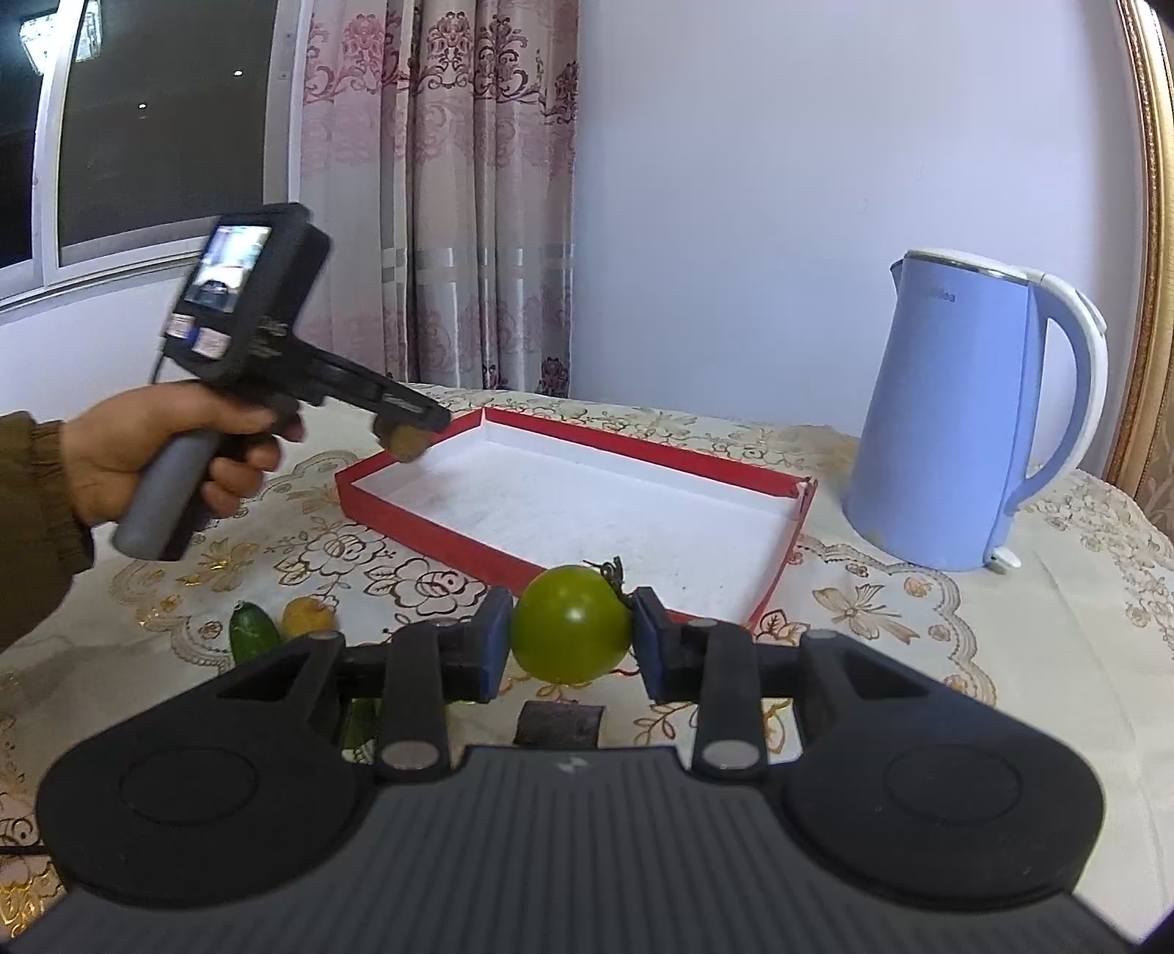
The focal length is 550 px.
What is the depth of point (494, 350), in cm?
118.7
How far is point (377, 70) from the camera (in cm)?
77.4
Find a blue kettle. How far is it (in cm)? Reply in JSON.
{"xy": [939, 475], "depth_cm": 33.1}
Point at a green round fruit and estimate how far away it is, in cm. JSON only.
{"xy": [572, 627], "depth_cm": 12.2}
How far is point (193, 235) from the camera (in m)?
0.839
